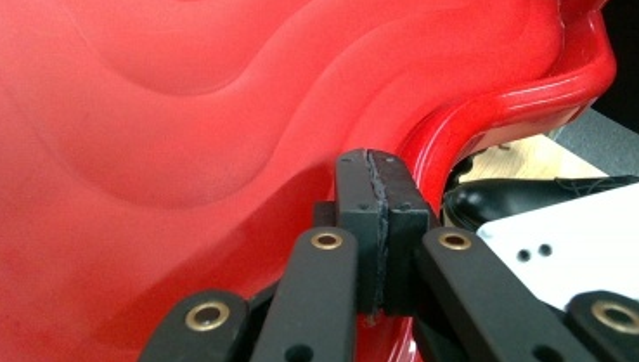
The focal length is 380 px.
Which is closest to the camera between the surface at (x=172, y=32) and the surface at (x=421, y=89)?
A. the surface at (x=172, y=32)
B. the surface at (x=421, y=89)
A
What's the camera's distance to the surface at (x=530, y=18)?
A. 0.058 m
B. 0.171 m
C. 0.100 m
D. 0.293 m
B
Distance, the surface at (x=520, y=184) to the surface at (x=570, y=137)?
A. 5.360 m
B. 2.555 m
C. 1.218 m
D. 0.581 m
C
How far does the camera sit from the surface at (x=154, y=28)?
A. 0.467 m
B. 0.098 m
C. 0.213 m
B
